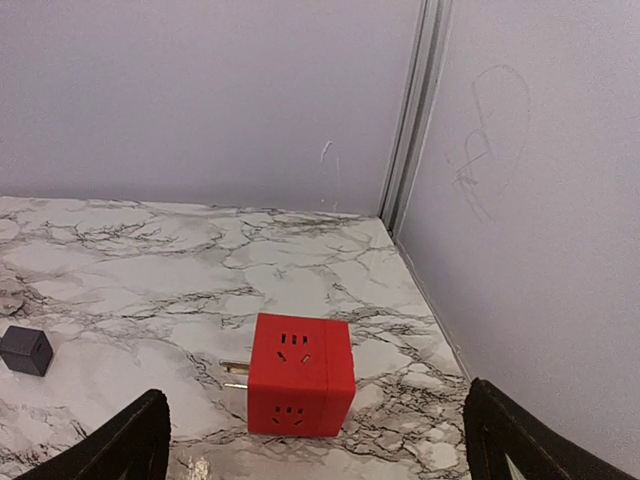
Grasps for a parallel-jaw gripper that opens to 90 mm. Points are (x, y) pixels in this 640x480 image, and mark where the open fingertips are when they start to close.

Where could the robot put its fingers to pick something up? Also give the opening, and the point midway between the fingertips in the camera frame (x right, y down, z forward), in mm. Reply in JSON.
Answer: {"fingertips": [[235, 374], [358, 384]], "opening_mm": 80, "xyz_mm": [-9, 91, 207]}

